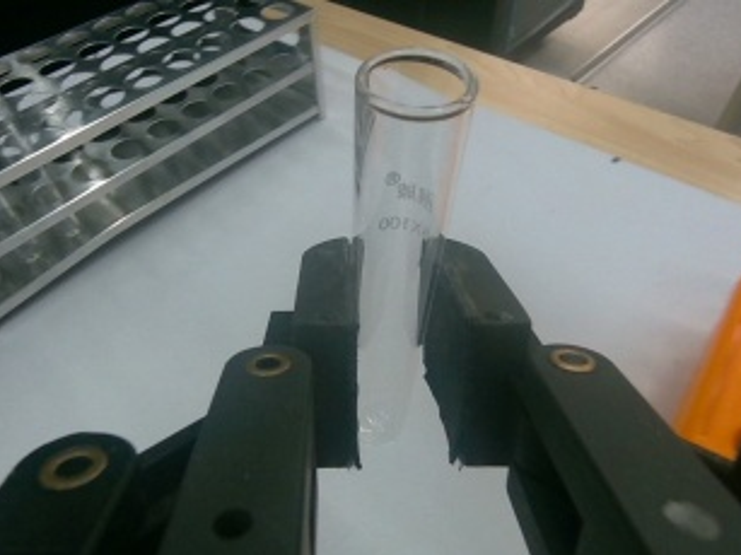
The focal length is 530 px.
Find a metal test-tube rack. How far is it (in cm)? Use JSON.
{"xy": [170, 88], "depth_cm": 26.4}
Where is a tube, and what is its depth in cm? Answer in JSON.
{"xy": [428, 141], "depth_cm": 6.9}
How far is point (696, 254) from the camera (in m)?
0.267
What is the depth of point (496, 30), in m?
1.411
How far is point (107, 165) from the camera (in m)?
0.271
